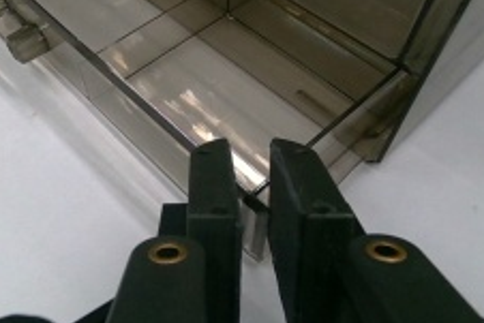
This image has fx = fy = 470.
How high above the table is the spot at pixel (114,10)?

about 0.0 centimeters

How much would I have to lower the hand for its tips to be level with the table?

about 2.9 centimeters

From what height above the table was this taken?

about 12.4 centimeters

